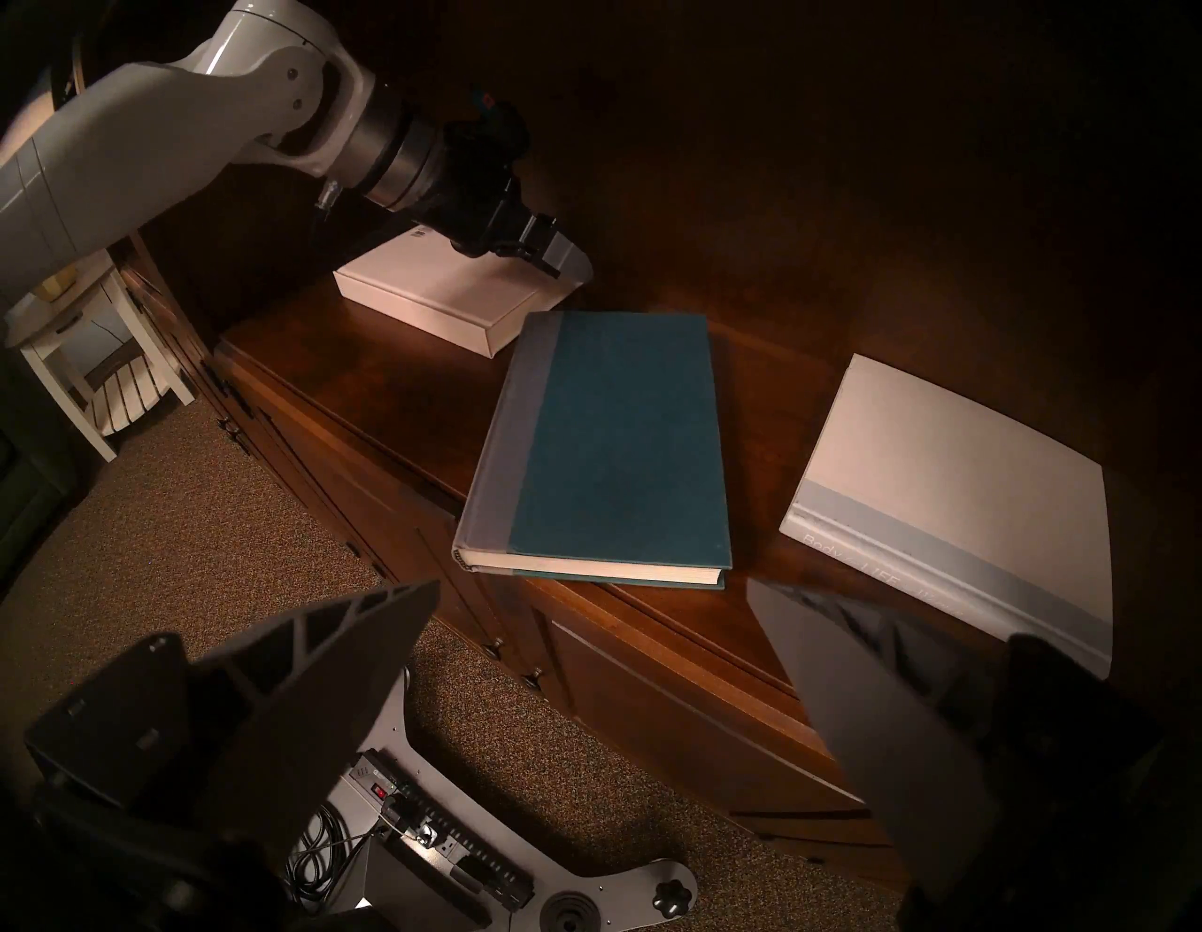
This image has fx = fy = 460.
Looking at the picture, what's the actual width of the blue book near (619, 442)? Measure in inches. I'd estimate 6.3 inches.
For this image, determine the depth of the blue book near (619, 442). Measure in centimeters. 30.6 centimeters from the camera.
